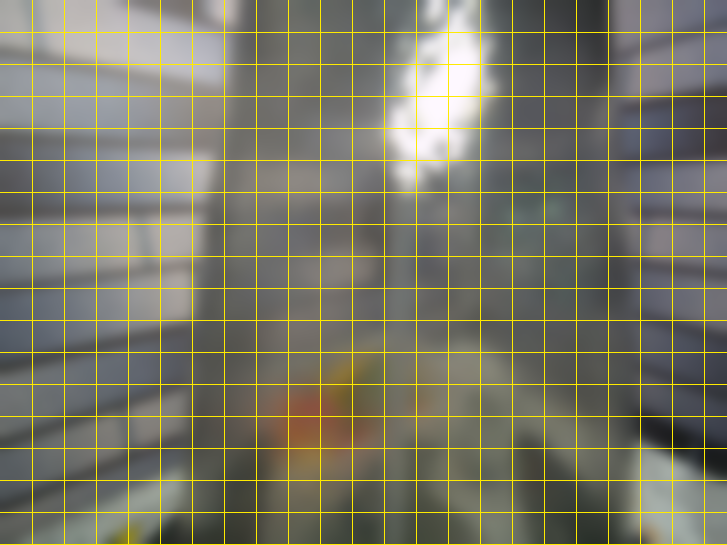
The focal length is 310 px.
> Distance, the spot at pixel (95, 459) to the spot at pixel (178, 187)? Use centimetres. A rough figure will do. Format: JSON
{"answer_cm": 40}
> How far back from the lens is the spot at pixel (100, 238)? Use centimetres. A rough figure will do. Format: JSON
{"answer_cm": 46}
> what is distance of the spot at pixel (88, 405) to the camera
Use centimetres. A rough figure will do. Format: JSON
{"answer_cm": 48}
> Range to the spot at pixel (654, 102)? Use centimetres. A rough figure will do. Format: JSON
{"answer_cm": 47}
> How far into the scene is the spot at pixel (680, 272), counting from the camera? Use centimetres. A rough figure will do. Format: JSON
{"answer_cm": 47}
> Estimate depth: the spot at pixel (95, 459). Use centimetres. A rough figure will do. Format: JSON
{"answer_cm": 50}
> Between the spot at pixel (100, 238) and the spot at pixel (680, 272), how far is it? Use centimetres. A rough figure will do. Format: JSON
{"answer_cm": 90}
